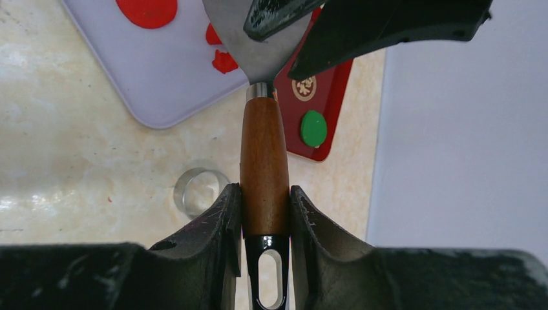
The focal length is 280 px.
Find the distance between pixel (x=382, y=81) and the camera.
24.4 in, roughly.
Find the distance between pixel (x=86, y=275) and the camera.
1.3 in, roughly.
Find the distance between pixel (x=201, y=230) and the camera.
3.6 in, roughly.
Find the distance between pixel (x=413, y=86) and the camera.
23.2 in, roughly.
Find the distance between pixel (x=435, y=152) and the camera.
21.8 in, roughly.
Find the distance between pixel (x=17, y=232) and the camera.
10.4 in, roughly.
